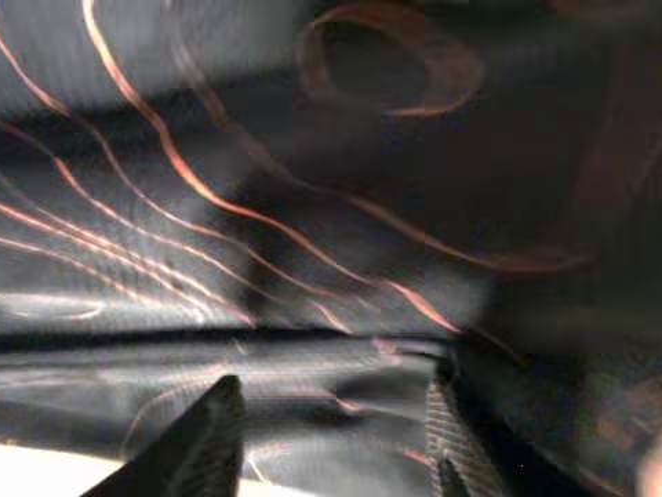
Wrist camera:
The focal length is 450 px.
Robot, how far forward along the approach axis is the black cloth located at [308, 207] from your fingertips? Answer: 1.7 cm
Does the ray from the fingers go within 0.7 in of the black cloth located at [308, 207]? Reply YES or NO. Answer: NO
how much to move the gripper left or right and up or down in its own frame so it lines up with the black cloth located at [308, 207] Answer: 0.5 cm to the left; 3.9 cm up
